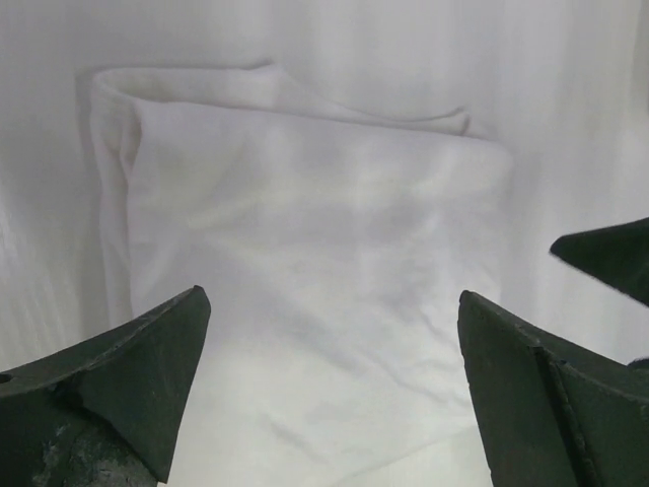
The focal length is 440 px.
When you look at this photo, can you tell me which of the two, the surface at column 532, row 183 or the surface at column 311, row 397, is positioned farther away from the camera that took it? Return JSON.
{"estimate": "surface at column 532, row 183"}
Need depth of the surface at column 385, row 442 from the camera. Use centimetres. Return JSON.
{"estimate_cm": 33.2}
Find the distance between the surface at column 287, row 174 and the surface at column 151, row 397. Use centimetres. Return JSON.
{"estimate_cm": 15.7}
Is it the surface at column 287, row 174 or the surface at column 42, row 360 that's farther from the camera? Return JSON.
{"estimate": "surface at column 287, row 174"}
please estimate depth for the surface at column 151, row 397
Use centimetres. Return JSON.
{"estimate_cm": 10.3}
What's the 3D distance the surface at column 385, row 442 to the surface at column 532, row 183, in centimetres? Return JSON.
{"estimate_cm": 24.4}
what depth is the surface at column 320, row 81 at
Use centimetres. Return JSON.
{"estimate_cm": 23.9}
